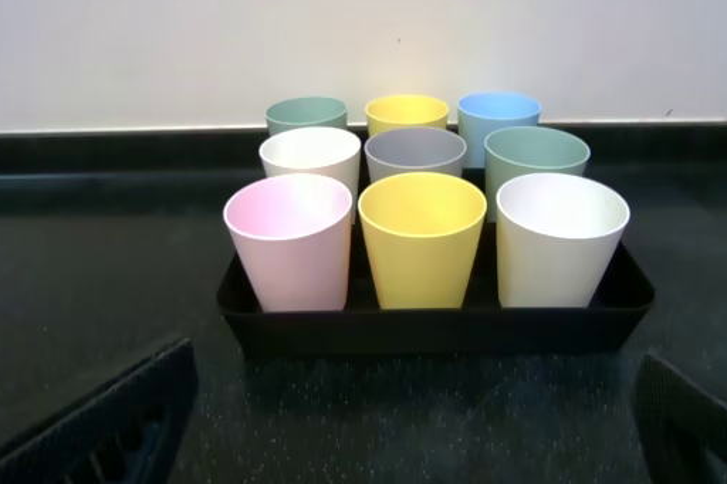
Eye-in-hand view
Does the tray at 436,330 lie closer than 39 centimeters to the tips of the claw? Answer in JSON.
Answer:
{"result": true}
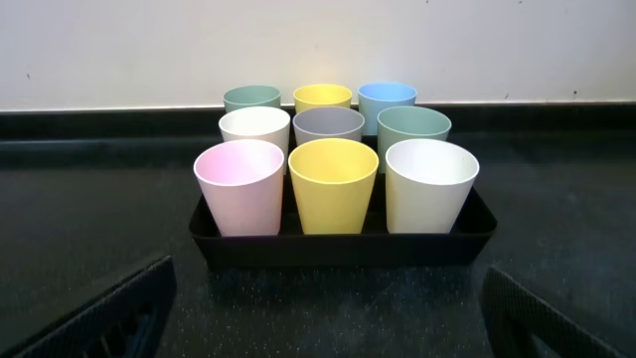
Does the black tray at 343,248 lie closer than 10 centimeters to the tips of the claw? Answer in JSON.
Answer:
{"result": false}
